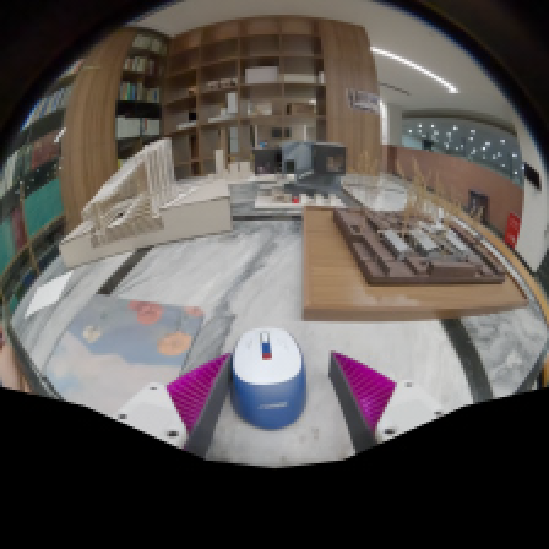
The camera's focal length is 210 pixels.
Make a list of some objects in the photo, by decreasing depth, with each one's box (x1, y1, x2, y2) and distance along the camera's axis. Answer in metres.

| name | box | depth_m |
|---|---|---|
| book | [142, 118, 159, 135] | 1.919 |
| book | [115, 118, 142, 140] | 1.492 |
| white architectural model | [255, 184, 346, 211] | 0.677 |
| white architectural model | [59, 140, 233, 267] | 0.414 |
| brown architectural model | [333, 208, 505, 284] | 0.351 |
| wooden board | [304, 208, 527, 321] | 0.303 |
| blue and white computer mouse | [230, 328, 306, 429] | 0.129 |

